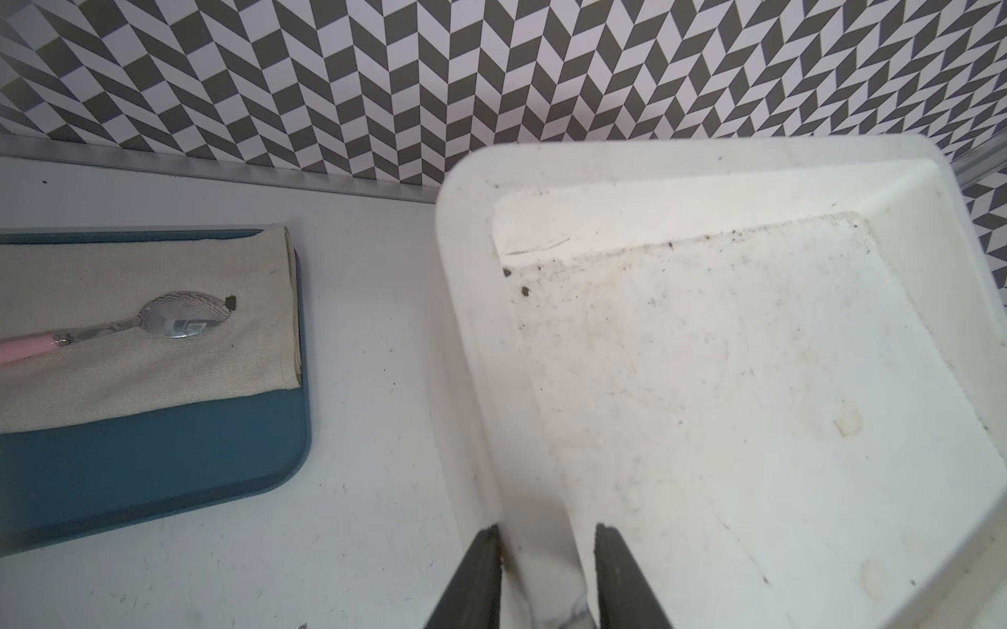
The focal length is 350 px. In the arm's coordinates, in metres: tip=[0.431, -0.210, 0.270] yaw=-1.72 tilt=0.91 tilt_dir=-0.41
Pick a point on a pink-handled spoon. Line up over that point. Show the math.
Pink-handled spoon: at (180, 321)
Where the gripper would land: (532, 533)
Gap right in the image ≈ -0.227 m
Gap up in the image ≈ 0.134 m
Image right, in the arm's axes = (cos(yaw), sin(yaw)) = (cos(-1.72), sin(-1.72)) = (-0.149, -0.989)
Image up, in the arm's axes = (-sin(yaw), cos(yaw)) = (0.989, -0.149)
Move = gap right · image right + gap up · image up = -0.227 · (-0.149, -0.989) + 0.134 · (0.989, -0.149) = (0.166, 0.205) m
Goal = tip + move = (0.431, -0.210) + (0.166, 0.205) = (0.597, -0.005) m
Distance to move = √(0.166² + 0.205²) = 0.264 m
Already lined up (within 0.02 m)? 0.264 ≥ 0.02, so no
